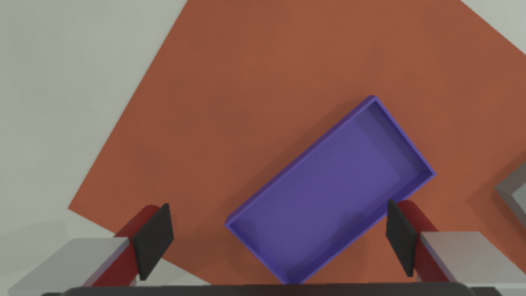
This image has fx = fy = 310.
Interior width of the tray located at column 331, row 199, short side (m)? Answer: 0.058 m
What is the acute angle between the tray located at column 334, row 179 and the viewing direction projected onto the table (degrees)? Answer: 44°
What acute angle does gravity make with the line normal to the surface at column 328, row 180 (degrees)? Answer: 0°
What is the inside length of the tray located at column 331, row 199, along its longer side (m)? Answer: 0.112 m
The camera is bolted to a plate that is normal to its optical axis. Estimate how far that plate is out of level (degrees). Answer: 11°
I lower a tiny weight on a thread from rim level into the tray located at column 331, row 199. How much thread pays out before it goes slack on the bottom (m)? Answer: 0.010 m
